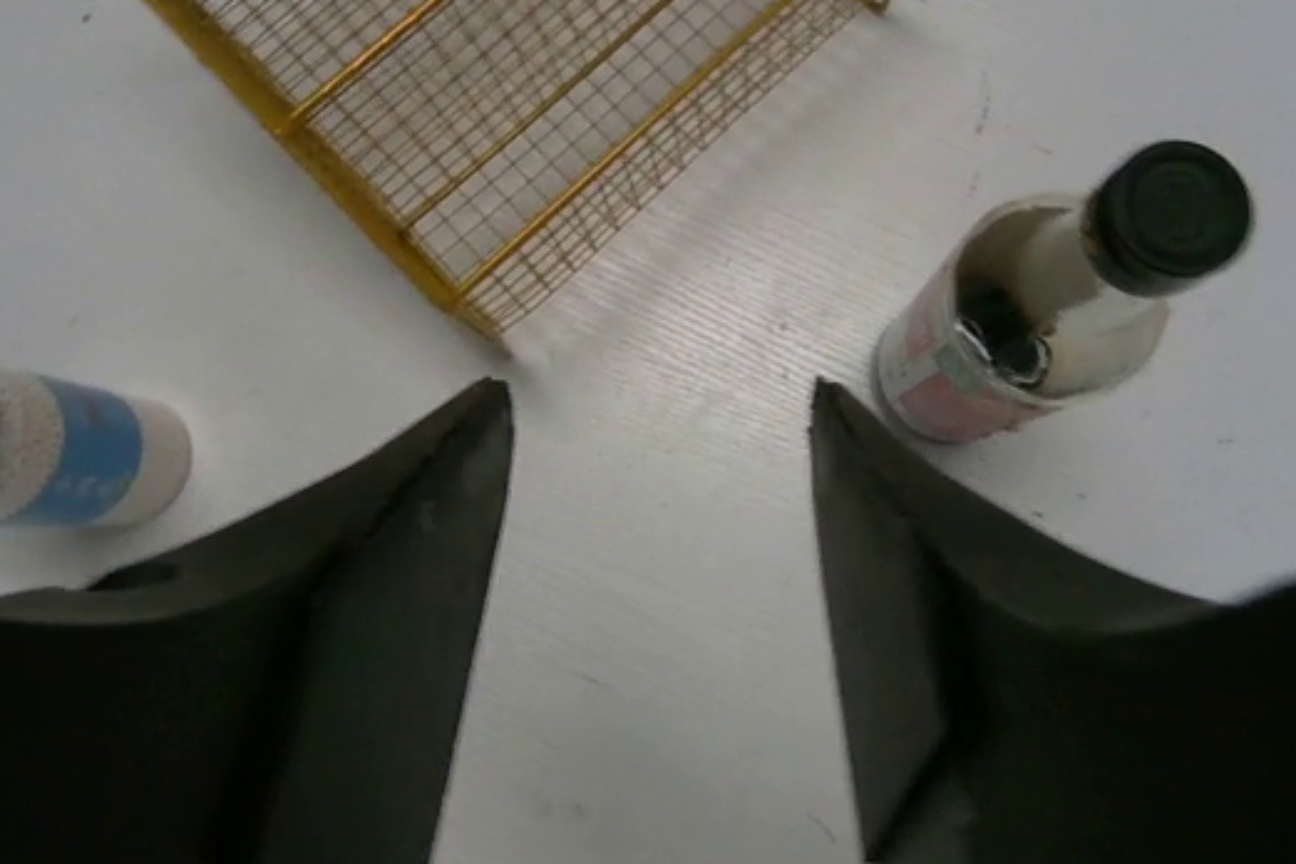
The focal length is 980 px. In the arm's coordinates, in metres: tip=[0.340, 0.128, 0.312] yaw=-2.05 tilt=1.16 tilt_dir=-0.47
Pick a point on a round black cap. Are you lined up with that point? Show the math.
Round black cap: pixel (1173, 212)
Going straight down, the gripper lands at: (712, 511)
Error right in the picture ≈ 0.104 m
Error up in the picture ≈ 0.049 m
Picture right, in the arm's axes = (cos(yaw), sin(yaw)) = (cos(-2.05), sin(-2.05)) = (-0.461, -0.887)
Picture up, in the arm's axes = (-sin(yaw), cos(yaw)) = (0.887, -0.461)
Move = error right × picture right + error up × picture up = 0.104 × (-0.461, -0.887) + 0.049 × (0.887, -0.461) = (-0.004, -0.115) m
Target = tip + move = (0.340, 0.128) + (-0.004, -0.115) = (0.336, 0.013) m
Distance to move = √((-0.004)² + (-0.115)²) = 0.115 m
Lined up (within 0.02 m)? 0.115 ≥ 0.02, so no
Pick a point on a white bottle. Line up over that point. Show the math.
White bottle: pixel (1044, 311)
Going straight down, the gripper lands at: (712, 511)
Error right in the picture ≈ 0.092 m
Error up in the picture ≈ 0.041 m
Picture right, in the arm's axes = (cos(yaw), sin(yaw)) = (cos(-2.05), sin(-2.05)) = (-0.461, -0.887)
Picture up, in the arm's axes = (-sin(yaw), cos(yaw)) = (0.887, -0.461)
Move = error right × picture right + error up × picture up = 0.092 × (-0.461, -0.887) + 0.041 × (0.887, -0.461) = (-0.006, -0.101) m
Target = tip + move = (0.340, 0.128) + (-0.006, -0.101) = (0.334, 0.027) m
Distance to move = √((-0.006)² + (-0.101)²) = 0.101 m
Already lined up (within 0.02 m)? 0.101 ≥ 0.02, so no
